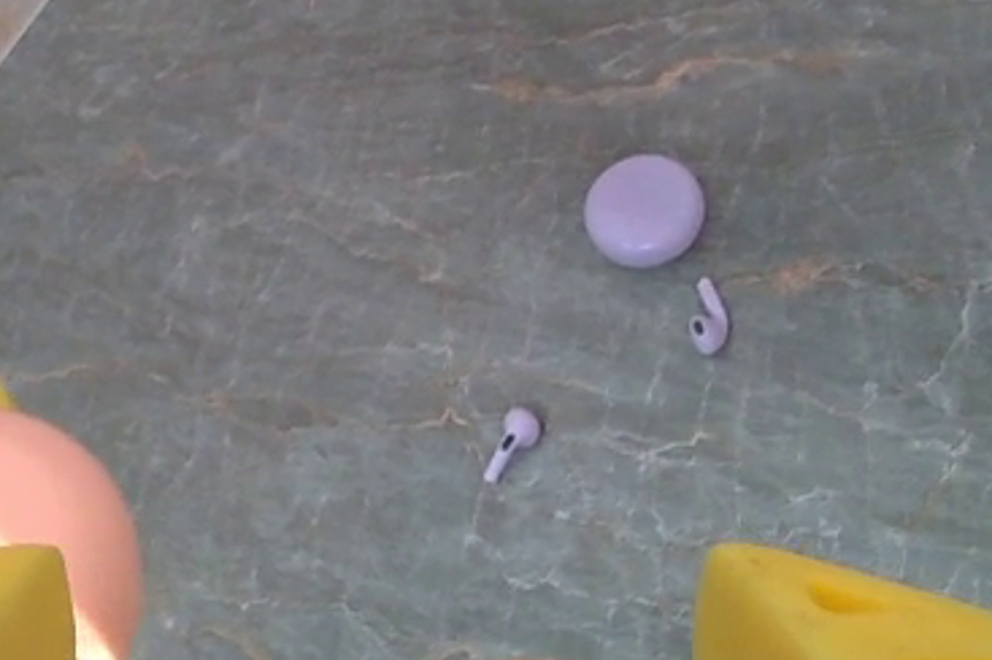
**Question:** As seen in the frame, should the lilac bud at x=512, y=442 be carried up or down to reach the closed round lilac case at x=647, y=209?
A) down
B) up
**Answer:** B

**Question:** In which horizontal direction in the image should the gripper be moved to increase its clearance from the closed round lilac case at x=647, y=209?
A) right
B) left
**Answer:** B

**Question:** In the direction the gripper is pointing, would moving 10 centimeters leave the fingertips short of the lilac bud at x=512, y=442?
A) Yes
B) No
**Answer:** A

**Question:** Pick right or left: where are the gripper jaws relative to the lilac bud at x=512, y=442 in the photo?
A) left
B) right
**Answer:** A

